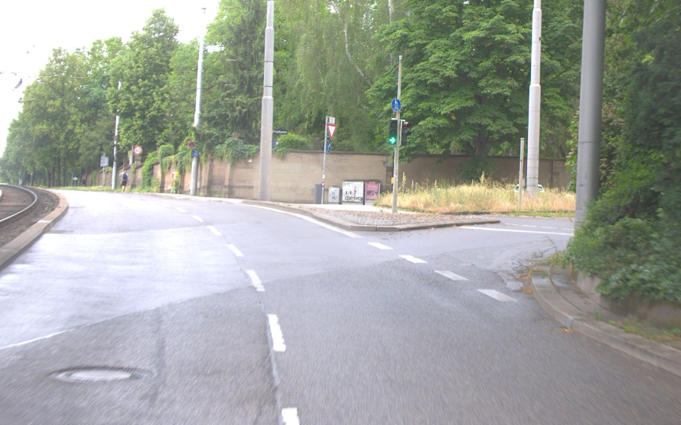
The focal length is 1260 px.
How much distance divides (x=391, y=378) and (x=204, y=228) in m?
19.0

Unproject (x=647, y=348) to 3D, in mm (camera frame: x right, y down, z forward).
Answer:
(2739, 1212, 11290)

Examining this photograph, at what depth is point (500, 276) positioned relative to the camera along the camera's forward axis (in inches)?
787

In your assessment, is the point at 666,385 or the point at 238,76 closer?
the point at 666,385

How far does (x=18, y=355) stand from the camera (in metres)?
11.0

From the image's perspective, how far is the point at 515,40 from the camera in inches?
2310

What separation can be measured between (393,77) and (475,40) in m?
4.78

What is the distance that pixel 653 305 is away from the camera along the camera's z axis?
43.6ft

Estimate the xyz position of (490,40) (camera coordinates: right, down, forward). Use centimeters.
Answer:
(718, -815, 6022)

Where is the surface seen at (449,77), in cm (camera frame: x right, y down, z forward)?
(546, -674, 6339)

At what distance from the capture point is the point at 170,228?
28.4m

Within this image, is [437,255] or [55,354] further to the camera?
[437,255]

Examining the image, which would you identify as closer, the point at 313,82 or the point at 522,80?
the point at 522,80

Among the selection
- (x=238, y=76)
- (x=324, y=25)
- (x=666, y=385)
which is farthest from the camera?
(x=238, y=76)

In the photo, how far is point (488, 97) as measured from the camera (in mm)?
68777

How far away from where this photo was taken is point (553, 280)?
18.2m

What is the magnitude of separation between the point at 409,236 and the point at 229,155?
42100 millimetres

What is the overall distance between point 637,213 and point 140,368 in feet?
36.8

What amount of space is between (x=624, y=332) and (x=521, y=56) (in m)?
47.4

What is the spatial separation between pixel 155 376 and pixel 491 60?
50.7m

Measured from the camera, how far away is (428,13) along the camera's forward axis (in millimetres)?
65136

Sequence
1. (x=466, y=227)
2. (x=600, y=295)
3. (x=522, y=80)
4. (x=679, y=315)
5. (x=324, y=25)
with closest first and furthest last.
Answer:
(x=679, y=315)
(x=600, y=295)
(x=466, y=227)
(x=522, y=80)
(x=324, y=25)

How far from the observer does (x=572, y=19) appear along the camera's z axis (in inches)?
2389
